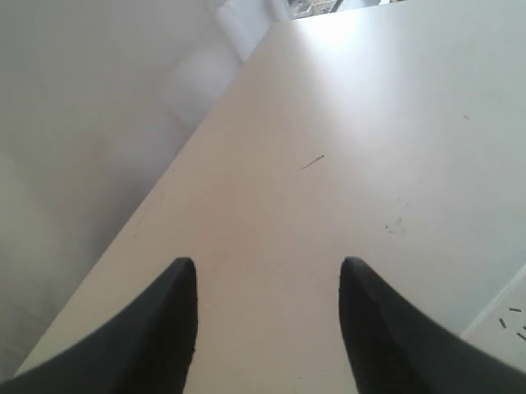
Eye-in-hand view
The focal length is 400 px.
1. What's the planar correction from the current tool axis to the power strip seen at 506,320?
17.0 cm right, 12.2 cm down
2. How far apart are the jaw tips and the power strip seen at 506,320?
24.8 cm
